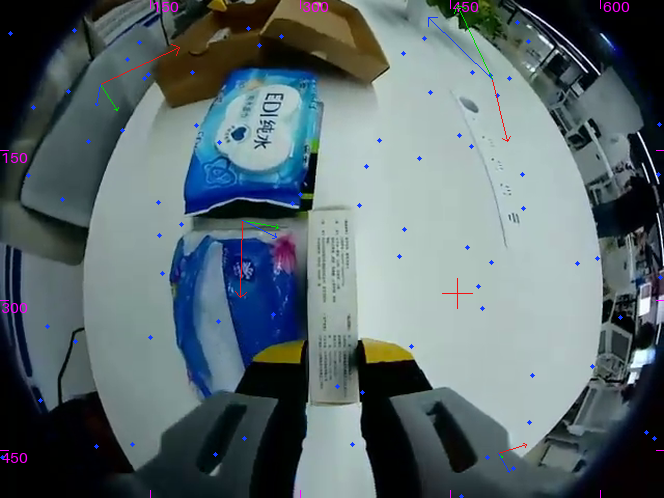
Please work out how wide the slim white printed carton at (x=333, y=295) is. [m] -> Probably around 0.028 metres.
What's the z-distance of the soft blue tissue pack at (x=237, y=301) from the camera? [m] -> Maybe 0.114 metres.
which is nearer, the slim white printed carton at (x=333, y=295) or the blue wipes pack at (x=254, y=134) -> The slim white printed carton, by the look of it.
